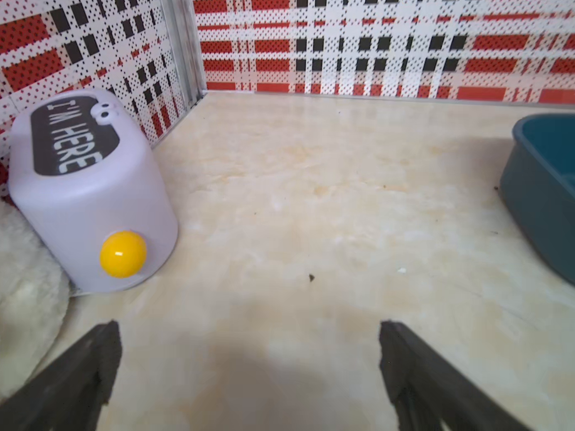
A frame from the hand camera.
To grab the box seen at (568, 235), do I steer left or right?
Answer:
right
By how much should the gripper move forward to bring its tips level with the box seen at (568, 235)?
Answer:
0.100m
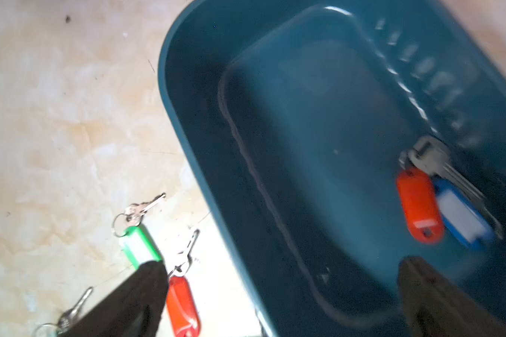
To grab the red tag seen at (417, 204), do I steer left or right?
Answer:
right
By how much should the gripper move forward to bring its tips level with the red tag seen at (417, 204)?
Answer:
0.074m
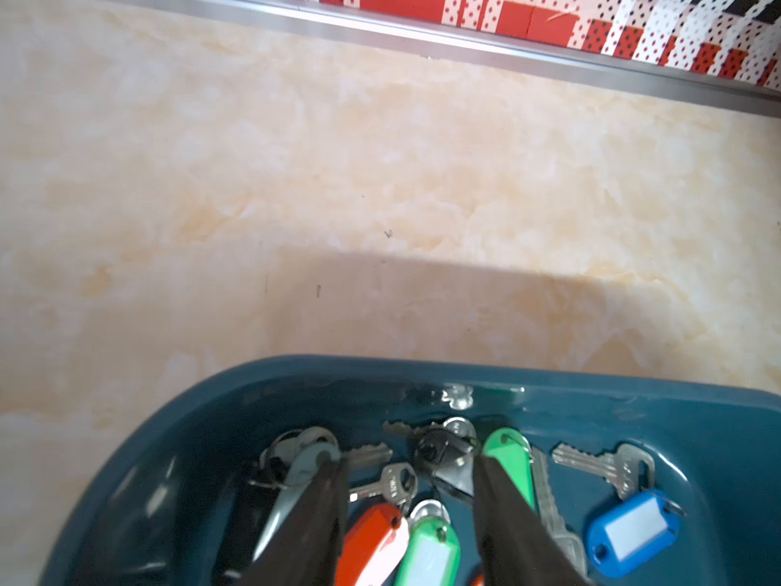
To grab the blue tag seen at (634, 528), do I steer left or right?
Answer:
right
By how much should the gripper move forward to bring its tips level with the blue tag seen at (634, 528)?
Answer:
0.024m
